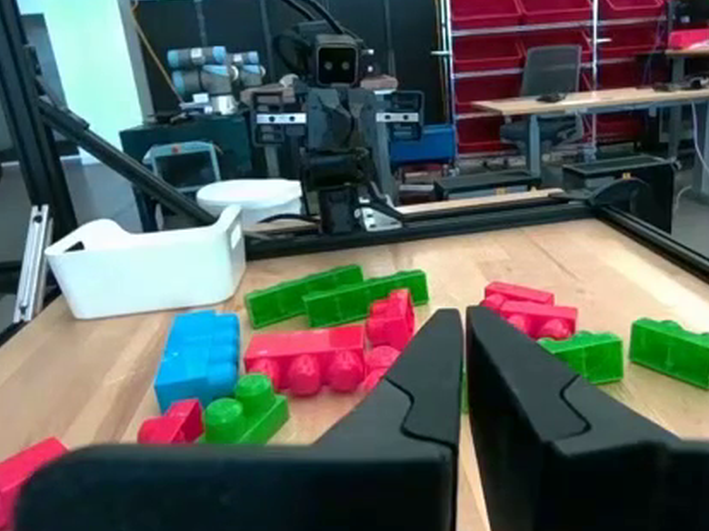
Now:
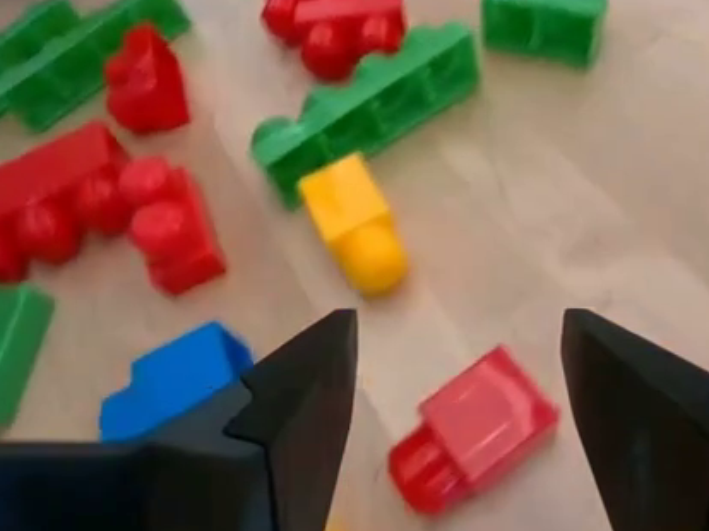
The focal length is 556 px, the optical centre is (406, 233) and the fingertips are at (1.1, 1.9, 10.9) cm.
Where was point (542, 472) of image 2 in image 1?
out of view
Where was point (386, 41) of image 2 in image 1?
[559, 334]
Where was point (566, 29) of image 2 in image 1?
[692, 358]
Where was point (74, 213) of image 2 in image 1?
[325, 370]
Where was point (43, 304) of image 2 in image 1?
[286, 411]
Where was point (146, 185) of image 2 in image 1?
[382, 361]
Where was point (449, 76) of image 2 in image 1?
[600, 368]
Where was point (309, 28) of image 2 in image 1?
[509, 315]
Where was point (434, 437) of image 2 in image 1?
out of view
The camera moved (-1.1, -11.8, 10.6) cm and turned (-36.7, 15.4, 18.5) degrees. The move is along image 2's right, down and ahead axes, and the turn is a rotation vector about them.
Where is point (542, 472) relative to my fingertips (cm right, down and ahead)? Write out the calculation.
Same point in image 1: out of view, so can't triangulate
Estimated depth ≈ 19.8 cm
Right of the camera = (x - centre x) * depth / focal length = (542 - 406) * 19.8 / 556 = 4.8 cm
Down from the camera = (y - centre y) * depth / focal length = (472 - 233) * 19.8 / 556 = 8.5 cm
From the fingertips = (right, down, depth) - fingertips = (4.8, 8.5, 19.8) - (1.1, 1.9, 10.9) = (3.7, 6.6, 8.9) cm
Between the fingers? no
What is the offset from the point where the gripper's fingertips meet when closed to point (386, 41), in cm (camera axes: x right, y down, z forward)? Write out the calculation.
Same point in image 1: (559, 334)
Lens distortion: small
With the camera's turn undone = (559, 334) rotated by (36.7, -15.4, -18.5) degrees = (375, -71)
Parallax in y = -71 - 41 = -112 px
Pixels from centre = -71 - 233 = -304 px
Depth = (focal length * move down - pixels from centre * move ahead) / parallax = (556 * (-11.8) - (-304) * 10.6) / (-112) = (-6560.8 - (-3222.4)) / (-112) = -3338.4 / (-112) = 29.8 cm
Right of the camera = (x - centre x) * depth / focal length = (386 - 406) * 29.8 / 556 = -1.1 cm
Down from the camera = (y - centre y) * depth / focal length = (41 - 233) * 29.8 / 556 = -10.3 cm
From the fingertips = (right, down, depth) - fingertips = (-1.1, -10.3, 29.8) - (1.1, 1.9, 10.9) = (-2.2, -12.2, 18.9) cm
Between the fingers? no
